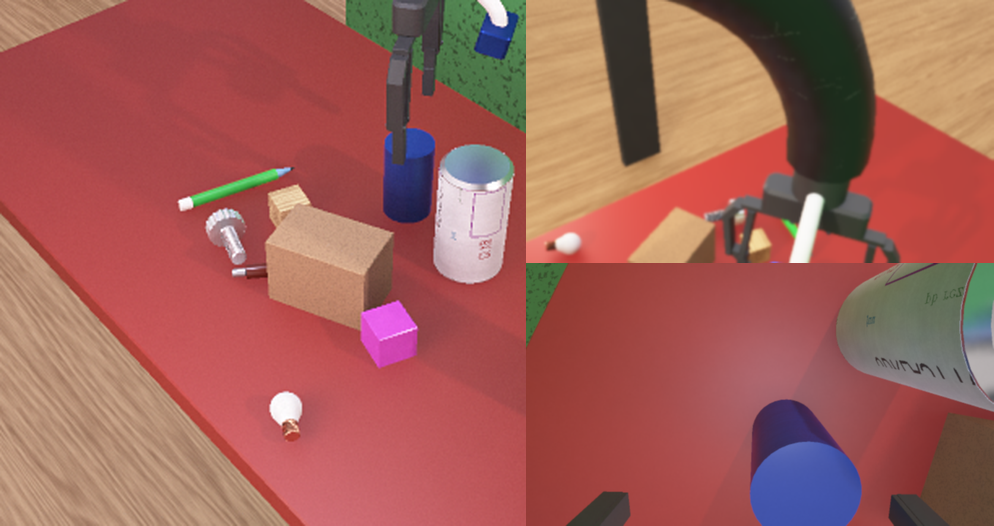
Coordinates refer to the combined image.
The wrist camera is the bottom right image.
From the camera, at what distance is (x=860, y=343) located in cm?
14.3

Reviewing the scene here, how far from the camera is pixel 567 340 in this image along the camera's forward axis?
184mm

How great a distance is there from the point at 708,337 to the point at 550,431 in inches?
5.40

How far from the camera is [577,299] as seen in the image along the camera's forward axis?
0.179 metres

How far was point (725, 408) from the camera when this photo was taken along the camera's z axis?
196mm

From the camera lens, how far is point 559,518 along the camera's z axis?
0.211 m

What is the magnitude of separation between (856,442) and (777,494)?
0.353ft

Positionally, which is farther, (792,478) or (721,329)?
(721,329)

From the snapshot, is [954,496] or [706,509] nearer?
[954,496]

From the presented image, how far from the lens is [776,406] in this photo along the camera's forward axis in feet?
0.594

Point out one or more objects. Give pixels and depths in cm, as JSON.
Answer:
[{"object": "can", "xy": [925, 329], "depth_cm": 8.6}, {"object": "cylinder", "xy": [800, 471], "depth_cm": 11.6}]

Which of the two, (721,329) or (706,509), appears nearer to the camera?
(721,329)

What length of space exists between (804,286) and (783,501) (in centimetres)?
13.7

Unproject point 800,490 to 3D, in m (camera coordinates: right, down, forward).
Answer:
(0.018, 0.043, 0.118)

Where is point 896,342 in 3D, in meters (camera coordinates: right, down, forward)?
(0.054, -0.021, 0.106)

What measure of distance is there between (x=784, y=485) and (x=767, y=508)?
0.045 feet

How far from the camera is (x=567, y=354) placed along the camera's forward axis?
186 mm

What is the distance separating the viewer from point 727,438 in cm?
20.0
